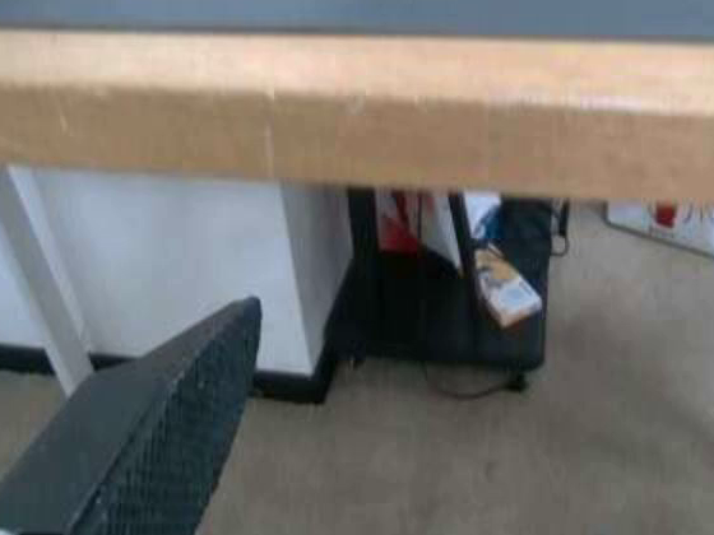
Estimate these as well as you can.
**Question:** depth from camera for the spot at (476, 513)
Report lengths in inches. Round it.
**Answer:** 37 inches.

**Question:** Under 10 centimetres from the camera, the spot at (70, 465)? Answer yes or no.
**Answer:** Yes.

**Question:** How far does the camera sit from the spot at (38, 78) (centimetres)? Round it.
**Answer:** 19 centimetres.

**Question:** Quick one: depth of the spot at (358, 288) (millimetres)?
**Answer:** 1244 millimetres.

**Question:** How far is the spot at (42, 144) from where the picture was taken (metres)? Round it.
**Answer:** 0.20 metres.

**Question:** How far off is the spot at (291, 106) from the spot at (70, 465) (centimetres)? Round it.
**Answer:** 10 centimetres.

